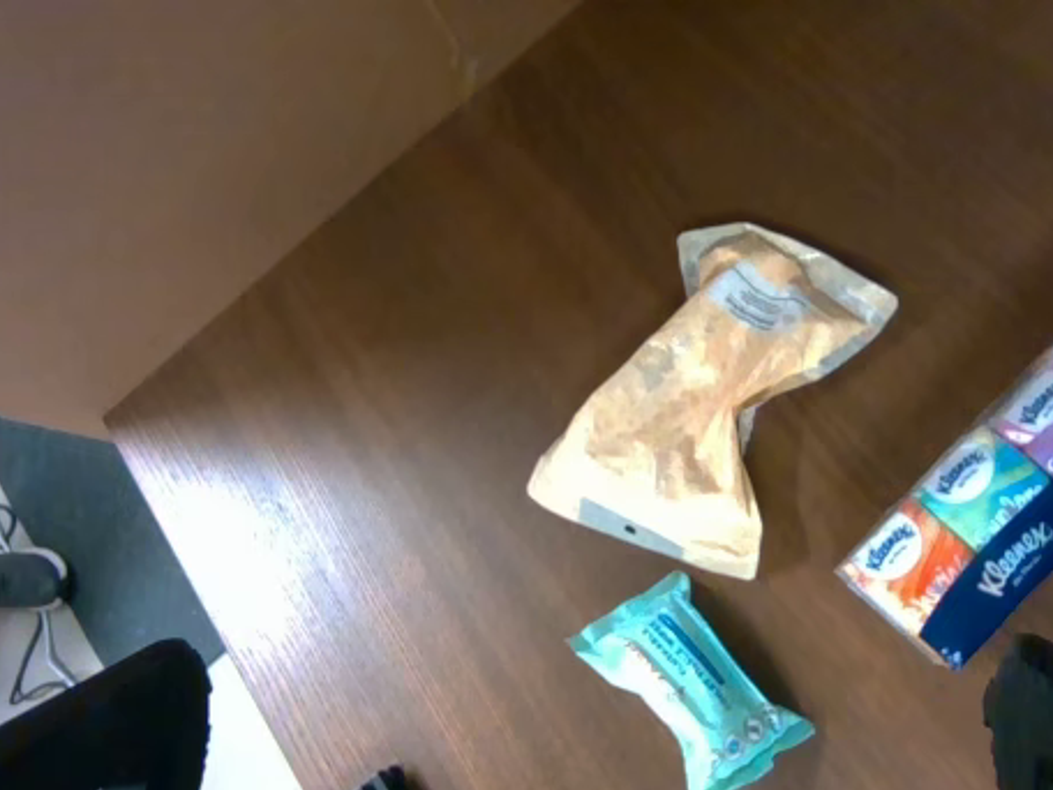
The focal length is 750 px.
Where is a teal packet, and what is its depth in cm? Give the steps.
Pixel: (654, 647)
Opposite edges: (631, 601), (757, 778)
Size in the image = √((757 - 631)² + (778 - 601)²) = 217 px
Actual size ≈ 11.3 cm
Distance = focal length × actual size / size in the image = 750 × 11.3 / 217 = 39.1 cm
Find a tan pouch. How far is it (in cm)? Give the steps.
Pixel: (638, 474)
Opposite edges: (634, 541), (793, 241)
Size in the image = √((793 - 634)² + (541 - 241)²) = 340 px
Actual size ≈ 21.3 cm
Distance = focal length × actual size / size in the image = 750 × 21.3 / 340 = 47.0 cm
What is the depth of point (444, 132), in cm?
56.9
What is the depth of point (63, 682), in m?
1.389
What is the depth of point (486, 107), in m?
0.567
